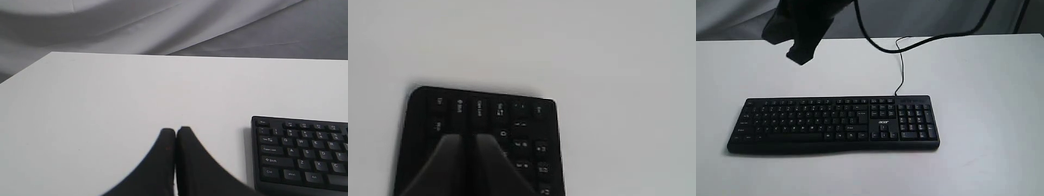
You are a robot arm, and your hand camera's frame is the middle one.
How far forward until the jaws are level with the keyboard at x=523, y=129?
About 26.6cm.

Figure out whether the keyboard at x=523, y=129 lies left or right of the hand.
Right.

